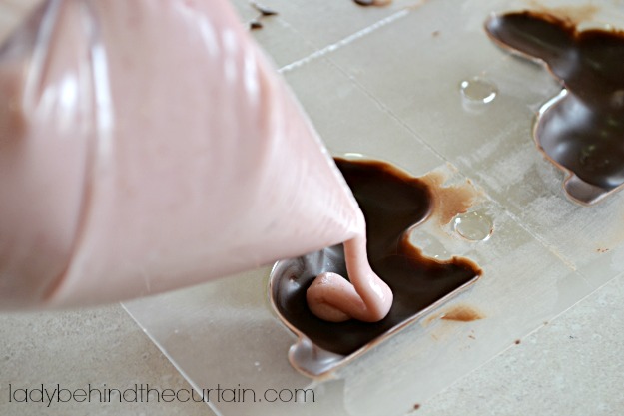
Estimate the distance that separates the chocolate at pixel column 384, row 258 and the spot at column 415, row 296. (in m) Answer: I get 0.017 m.
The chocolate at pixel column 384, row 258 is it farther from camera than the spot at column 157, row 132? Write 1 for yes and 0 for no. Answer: 1
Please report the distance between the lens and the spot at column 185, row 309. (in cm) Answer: I'd estimate 41.4 cm.
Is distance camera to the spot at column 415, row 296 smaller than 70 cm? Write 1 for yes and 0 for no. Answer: 1
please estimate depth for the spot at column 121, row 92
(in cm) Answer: Estimated at 32.2 cm.
